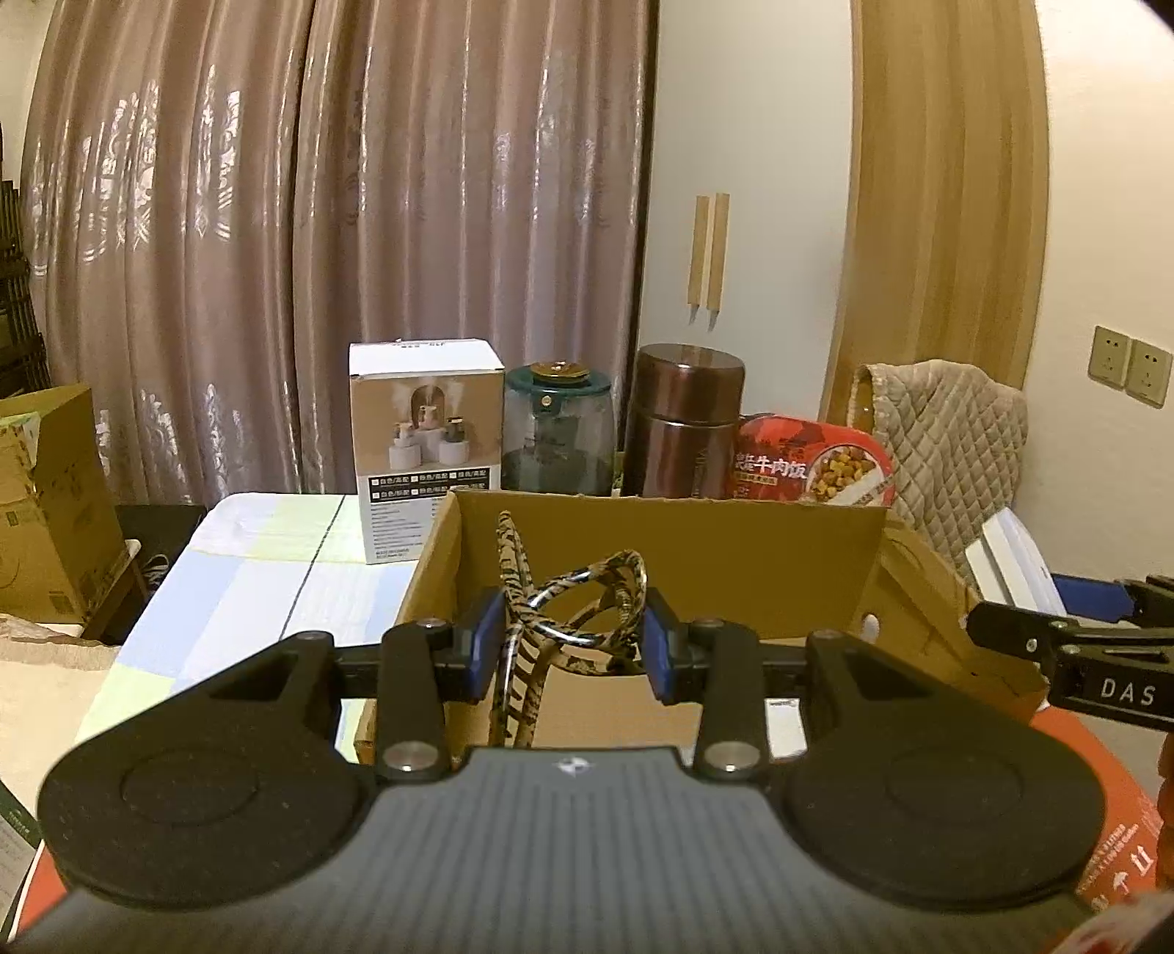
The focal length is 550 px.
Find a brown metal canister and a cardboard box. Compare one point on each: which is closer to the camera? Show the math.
Brown metal canister: pixel (687, 389), depth ~ 49.4 cm
Cardboard box: pixel (789, 571), depth ~ 38.9 cm
Compare the depths: 38.9 < 49.4
Answer: cardboard box
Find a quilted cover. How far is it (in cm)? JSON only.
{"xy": [952, 428], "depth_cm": 65.0}
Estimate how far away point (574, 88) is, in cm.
113.2
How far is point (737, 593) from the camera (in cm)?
39.6
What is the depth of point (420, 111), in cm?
112.1
